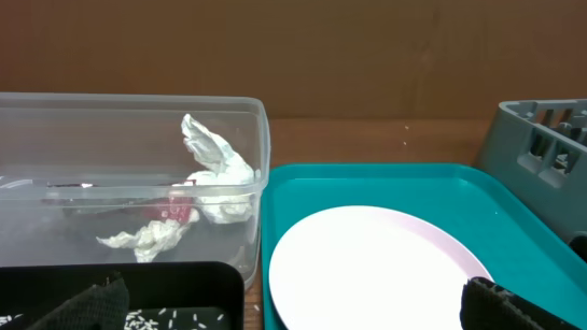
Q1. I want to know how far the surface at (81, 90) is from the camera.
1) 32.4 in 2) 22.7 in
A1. 2) 22.7 in

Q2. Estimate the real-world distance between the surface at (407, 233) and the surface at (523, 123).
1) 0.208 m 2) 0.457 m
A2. 1) 0.208 m

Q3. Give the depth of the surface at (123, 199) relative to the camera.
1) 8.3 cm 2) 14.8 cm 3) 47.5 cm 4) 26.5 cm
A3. 4) 26.5 cm

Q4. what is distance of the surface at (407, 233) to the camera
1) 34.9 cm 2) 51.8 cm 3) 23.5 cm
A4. 1) 34.9 cm

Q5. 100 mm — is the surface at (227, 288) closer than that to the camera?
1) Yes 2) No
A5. 2) No

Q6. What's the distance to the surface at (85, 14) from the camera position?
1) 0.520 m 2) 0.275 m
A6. 1) 0.520 m

